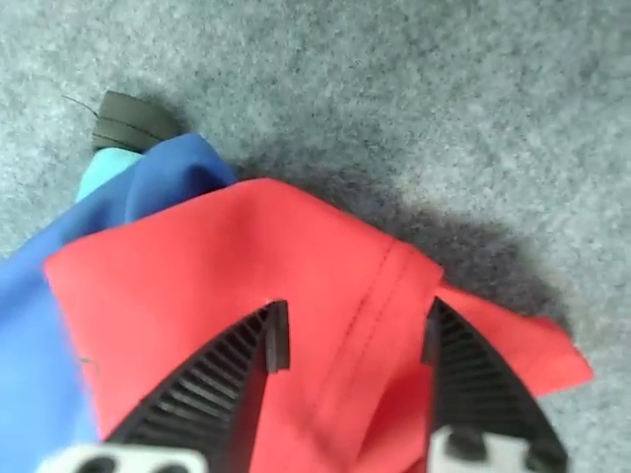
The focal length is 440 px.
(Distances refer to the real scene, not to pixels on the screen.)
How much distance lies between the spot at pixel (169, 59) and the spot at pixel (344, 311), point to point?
4.7 inches

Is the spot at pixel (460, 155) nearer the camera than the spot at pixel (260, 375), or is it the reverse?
the spot at pixel (260, 375)

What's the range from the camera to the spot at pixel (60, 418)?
6.1 inches

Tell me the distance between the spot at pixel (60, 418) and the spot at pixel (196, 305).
3.0 inches

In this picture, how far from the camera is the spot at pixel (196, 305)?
5.0 inches

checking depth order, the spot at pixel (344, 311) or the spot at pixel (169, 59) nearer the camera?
the spot at pixel (344, 311)

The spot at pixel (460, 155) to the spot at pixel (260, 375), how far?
4.5 inches

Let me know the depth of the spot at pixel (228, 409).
3.5 inches

